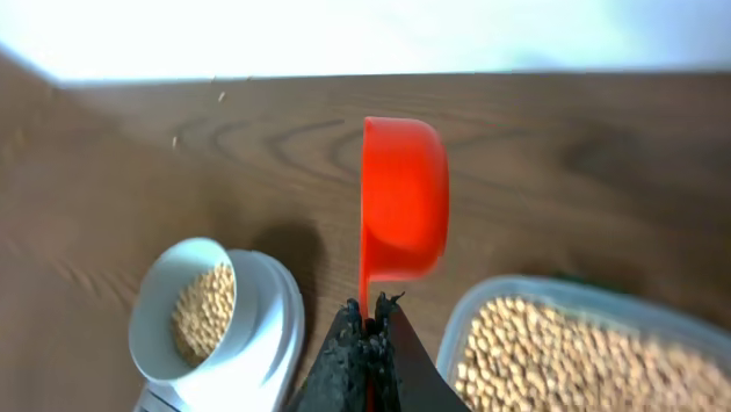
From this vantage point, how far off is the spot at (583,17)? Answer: 293 millimetres.
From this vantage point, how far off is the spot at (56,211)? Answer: 623 millimetres.
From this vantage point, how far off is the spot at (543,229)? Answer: 307 millimetres.
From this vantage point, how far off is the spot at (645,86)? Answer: 319 millimetres.
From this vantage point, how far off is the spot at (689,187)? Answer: 279 millimetres.
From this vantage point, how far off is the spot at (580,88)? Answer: 341 millimetres.
